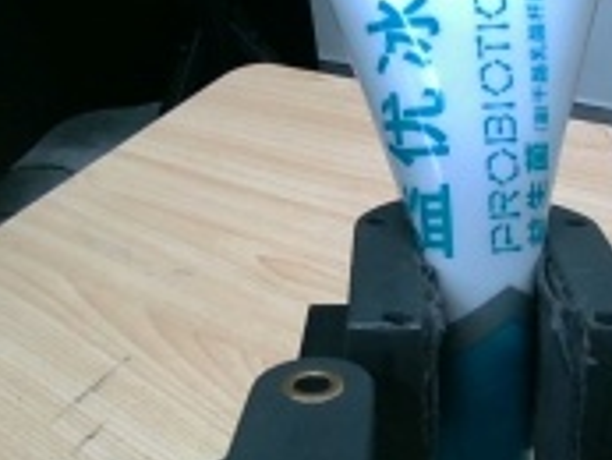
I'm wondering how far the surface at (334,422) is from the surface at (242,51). 56.8 inches
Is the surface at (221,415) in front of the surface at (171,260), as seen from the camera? yes
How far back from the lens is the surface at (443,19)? 3.0 inches
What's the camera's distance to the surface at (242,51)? 57.5 inches
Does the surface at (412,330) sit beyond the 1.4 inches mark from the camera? yes
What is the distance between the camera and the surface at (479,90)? 3.1 inches
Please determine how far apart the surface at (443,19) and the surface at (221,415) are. 10.3 inches
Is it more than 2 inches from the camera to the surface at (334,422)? yes
